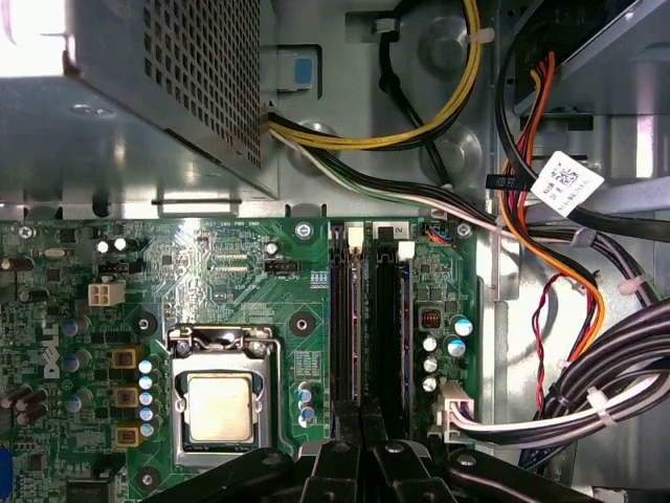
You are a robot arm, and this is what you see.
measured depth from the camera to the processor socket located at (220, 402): 19 centimeters
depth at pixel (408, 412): 17 centimeters
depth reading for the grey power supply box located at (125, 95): 6 centimeters
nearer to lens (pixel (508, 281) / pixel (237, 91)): Pixel (237, 91)
